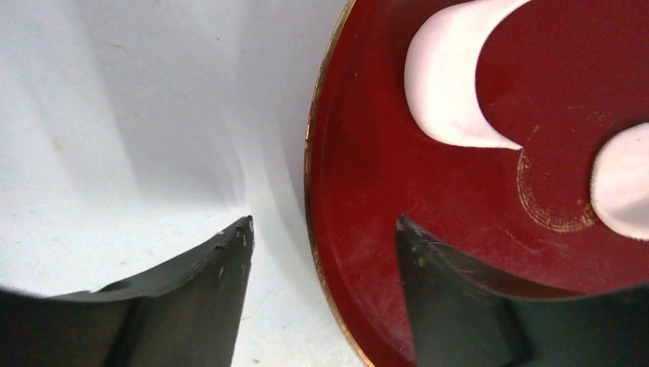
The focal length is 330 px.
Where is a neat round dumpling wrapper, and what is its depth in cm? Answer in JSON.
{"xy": [621, 167], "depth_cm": 18.1}
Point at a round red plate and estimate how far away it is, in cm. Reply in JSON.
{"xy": [499, 199], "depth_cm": 17.8}
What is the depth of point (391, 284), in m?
0.176
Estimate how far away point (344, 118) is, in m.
0.157
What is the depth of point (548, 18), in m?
0.165
